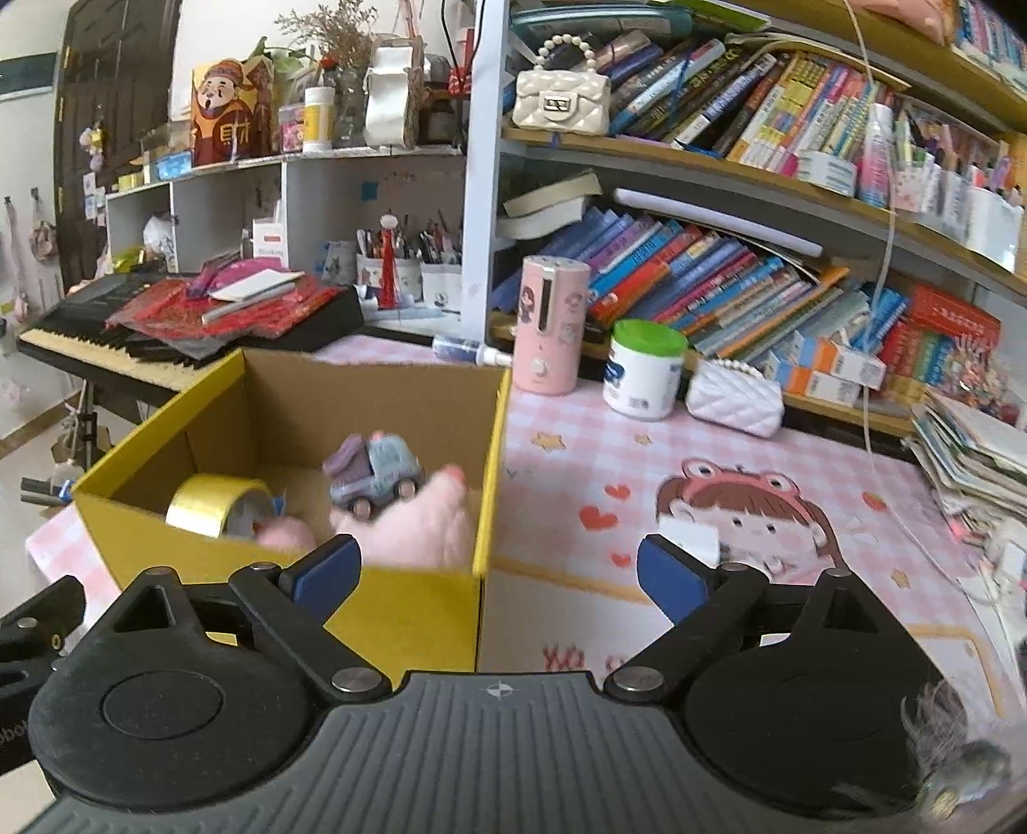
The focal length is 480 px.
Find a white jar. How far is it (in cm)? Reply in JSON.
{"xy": [647, 354], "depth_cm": 52.2}
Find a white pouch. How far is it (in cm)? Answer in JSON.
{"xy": [732, 395], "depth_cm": 53.1}
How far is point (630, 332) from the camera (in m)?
0.54
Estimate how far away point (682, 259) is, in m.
0.62
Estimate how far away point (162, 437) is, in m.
0.27
